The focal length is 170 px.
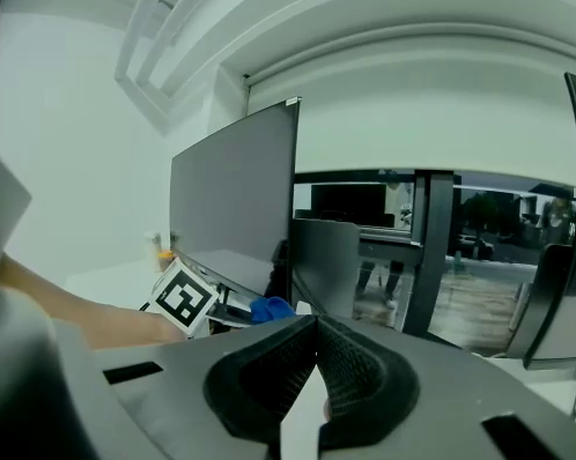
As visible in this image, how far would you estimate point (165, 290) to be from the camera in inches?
7.67

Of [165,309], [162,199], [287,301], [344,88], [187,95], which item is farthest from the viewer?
[162,199]

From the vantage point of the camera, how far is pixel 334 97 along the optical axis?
1.903 ft

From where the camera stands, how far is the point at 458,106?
0.318m

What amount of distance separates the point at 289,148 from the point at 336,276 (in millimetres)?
255

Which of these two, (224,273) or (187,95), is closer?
(224,273)

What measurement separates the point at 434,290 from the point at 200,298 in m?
0.657

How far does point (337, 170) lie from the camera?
610mm

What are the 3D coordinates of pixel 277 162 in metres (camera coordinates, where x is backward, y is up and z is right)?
(-0.284, 0.113, -0.020)

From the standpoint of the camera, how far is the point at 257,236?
0.327m

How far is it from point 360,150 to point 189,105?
1.149m

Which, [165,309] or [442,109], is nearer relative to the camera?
[165,309]

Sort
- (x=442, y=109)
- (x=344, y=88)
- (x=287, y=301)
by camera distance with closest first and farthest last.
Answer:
(x=287, y=301)
(x=442, y=109)
(x=344, y=88)

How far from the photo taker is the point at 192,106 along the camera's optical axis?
3.068 feet

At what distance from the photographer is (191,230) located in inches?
20.45

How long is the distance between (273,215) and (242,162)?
13.6 centimetres

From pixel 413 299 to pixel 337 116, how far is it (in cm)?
74.4

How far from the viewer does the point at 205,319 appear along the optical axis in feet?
0.697

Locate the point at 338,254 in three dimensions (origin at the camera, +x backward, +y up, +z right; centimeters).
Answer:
(-32.9, -4.9, 9.8)

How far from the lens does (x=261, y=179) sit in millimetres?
308

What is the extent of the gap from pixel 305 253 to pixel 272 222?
114 mm

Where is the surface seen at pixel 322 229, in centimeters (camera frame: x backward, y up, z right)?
(-34.4, 0.1, 6.8)
